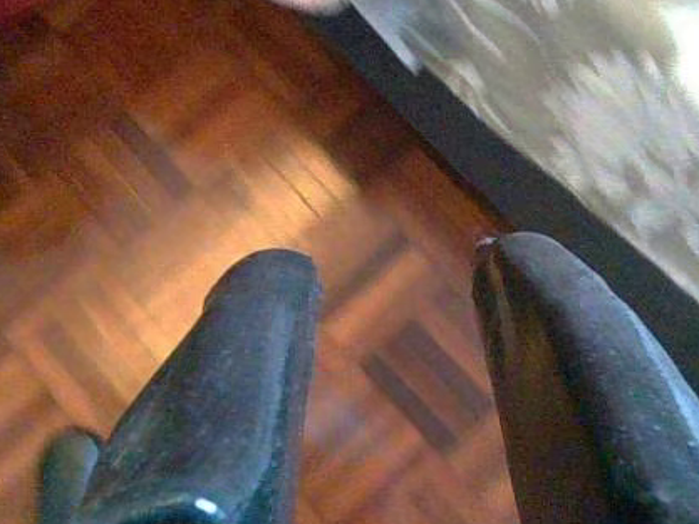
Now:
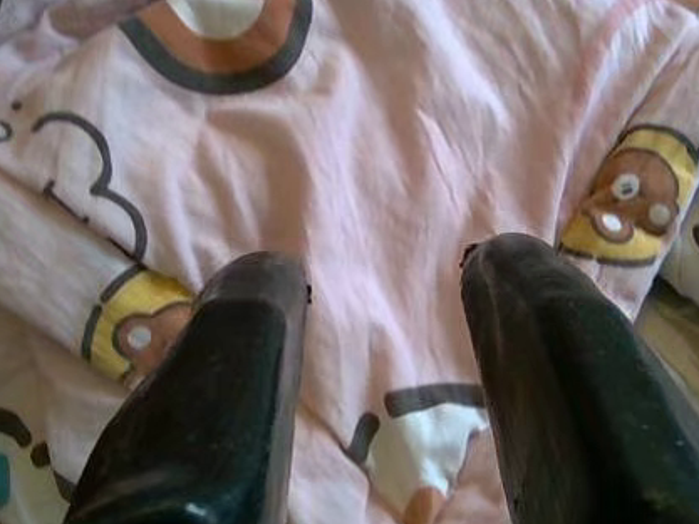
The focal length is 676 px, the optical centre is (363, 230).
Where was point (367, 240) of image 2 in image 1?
out of view
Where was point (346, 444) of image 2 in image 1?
out of view
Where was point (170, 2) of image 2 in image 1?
out of view
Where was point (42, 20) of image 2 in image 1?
out of view
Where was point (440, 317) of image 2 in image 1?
out of view
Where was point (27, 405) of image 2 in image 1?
out of view
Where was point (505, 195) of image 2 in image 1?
out of view
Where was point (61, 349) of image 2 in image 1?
out of view
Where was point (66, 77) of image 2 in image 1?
out of view
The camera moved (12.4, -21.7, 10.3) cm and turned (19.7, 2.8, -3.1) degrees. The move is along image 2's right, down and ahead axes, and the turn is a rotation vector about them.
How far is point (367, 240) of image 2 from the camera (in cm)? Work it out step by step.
In image 1: out of view, so can't triangulate
Depth by eye ≈ 30.6 cm
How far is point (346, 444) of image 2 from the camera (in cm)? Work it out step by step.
In image 1: out of view, so can't triangulate
Depth by eye ≈ 28.3 cm
